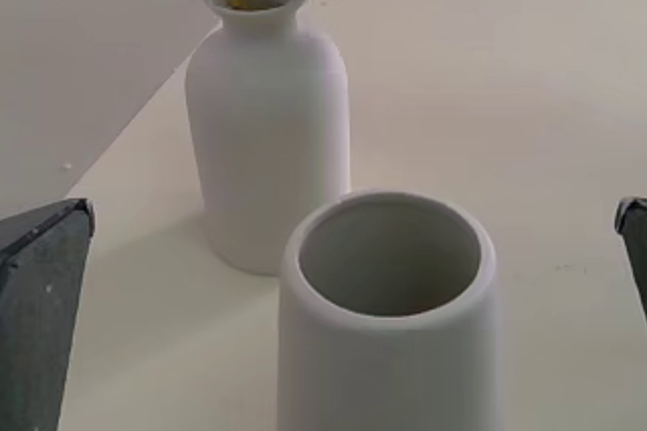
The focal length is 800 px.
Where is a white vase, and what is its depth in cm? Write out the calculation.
Location: (265, 77)
Endpoints: (190, 125), (347, 118)
Size in pixels = sqrt((347 - 190)**2 + (125 - 118)**2) = 157 px
Physical size ~ 7.2 cm
Distance = focal length * physical size / size in pixels = 800 * 7.2 / 157 = 36.7 cm
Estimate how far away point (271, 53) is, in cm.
33.1
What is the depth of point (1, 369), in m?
0.07
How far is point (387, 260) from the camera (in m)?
0.24
